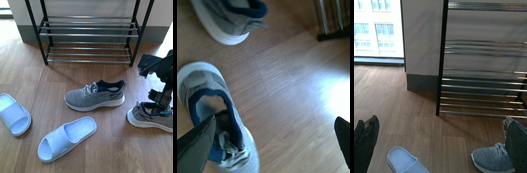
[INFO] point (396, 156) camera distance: 0.583m
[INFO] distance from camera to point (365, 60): 1.399m
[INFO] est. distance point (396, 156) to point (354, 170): 0.581m
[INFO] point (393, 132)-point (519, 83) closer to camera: point (393, 132)
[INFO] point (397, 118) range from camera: 0.783m
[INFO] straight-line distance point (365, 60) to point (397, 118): 0.885m
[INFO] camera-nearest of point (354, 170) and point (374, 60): point (354, 170)
